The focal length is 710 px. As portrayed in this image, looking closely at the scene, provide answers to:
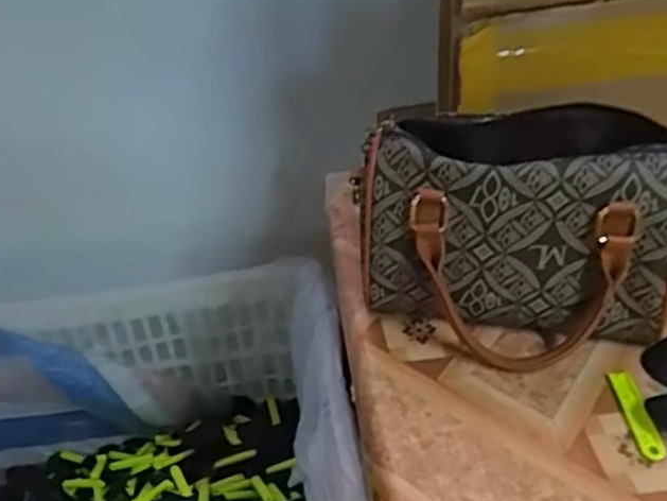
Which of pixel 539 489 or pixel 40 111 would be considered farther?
pixel 40 111

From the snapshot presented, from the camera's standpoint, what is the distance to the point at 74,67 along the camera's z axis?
988 mm

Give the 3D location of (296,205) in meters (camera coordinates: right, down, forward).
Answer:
(-0.087, -0.103, 1.628)

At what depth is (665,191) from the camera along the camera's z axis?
1.618ft

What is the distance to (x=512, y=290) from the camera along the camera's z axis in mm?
549

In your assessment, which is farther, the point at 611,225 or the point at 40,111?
the point at 40,111

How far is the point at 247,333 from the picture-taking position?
1.207 metres

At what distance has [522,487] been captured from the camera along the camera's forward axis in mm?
467

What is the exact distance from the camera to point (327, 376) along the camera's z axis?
93.9cm

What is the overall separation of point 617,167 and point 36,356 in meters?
0.959

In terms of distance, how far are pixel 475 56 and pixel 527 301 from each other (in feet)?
0.734

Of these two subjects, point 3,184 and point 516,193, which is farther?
point 3,184

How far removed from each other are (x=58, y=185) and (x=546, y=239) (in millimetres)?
1042

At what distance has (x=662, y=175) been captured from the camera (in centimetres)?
49.5

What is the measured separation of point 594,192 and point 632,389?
14.8 cm

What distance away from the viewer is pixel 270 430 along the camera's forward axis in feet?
3.922

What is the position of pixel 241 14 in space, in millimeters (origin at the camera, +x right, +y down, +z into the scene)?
(-132, -336, 1008)

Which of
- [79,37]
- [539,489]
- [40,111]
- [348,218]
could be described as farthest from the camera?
[40,111]

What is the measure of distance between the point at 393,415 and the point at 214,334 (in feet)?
2.377

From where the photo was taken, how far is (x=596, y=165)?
49.6 cm

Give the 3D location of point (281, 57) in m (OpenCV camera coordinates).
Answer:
(-0.085, -0.311, 1.149)

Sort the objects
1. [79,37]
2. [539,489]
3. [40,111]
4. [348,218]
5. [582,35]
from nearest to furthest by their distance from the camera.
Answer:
[539,489], [582,35], [348,218], [79,37], [40,111]

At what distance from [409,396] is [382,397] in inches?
0.81
